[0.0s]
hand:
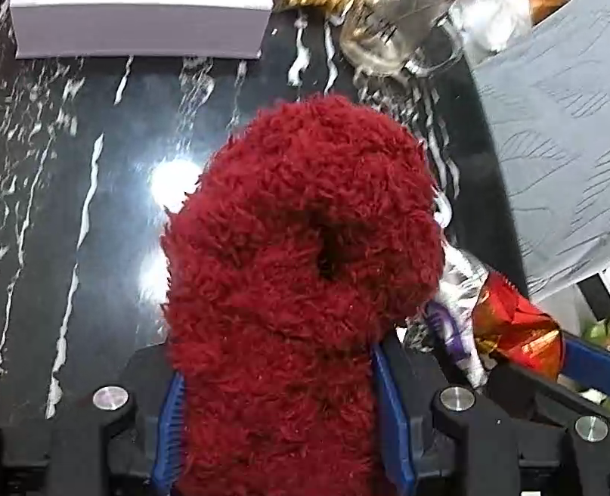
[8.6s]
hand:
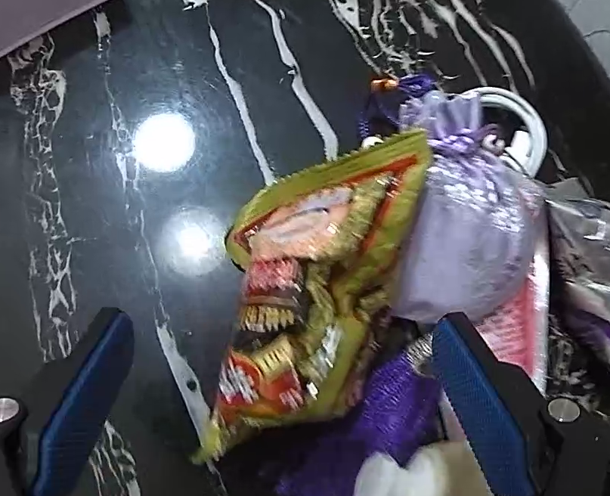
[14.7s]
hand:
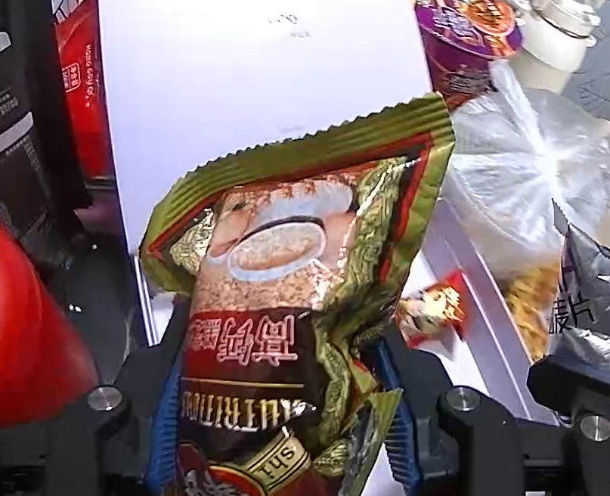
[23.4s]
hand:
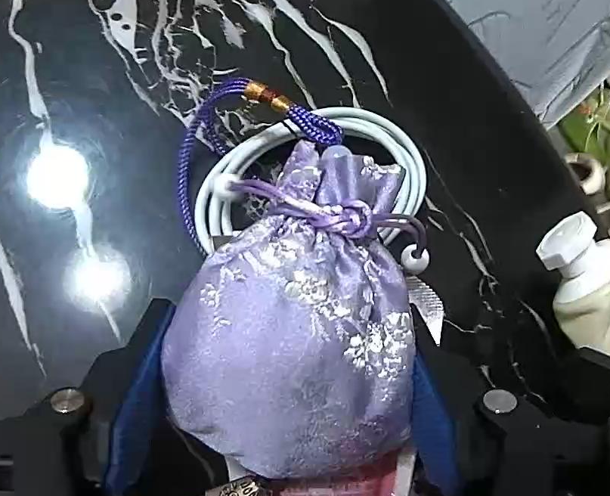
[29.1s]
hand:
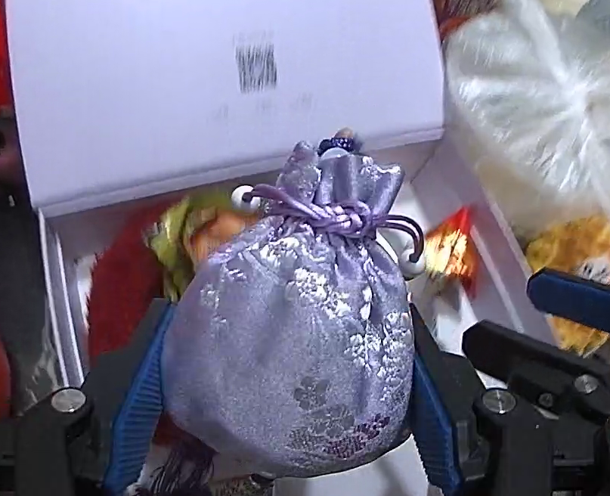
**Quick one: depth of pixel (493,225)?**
24.0 cm.

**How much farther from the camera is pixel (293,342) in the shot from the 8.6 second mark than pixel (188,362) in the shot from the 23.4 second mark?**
2.0 cm.

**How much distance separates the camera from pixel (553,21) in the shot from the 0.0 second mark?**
60.6 cm.

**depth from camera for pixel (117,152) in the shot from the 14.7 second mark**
24.8 cm.

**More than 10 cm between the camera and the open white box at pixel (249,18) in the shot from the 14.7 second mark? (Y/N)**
Y.

